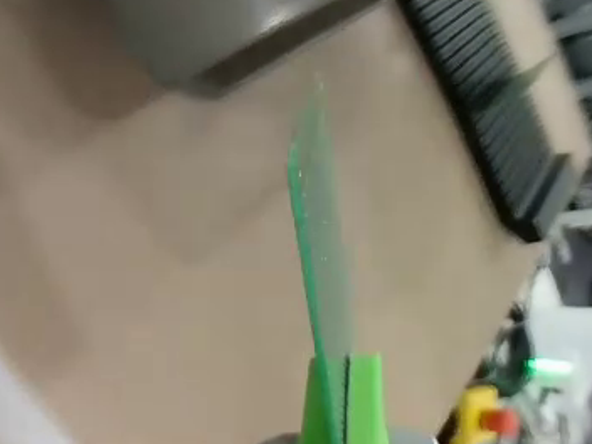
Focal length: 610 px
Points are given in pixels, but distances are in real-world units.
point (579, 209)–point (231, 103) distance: 285.6 centimeters
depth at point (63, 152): 35.8 centimeters
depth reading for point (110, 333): 36.6 centimeters
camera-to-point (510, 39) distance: 78.2 centimeters
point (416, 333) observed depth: 57.2 centimeters
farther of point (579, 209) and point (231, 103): point (579, 209)
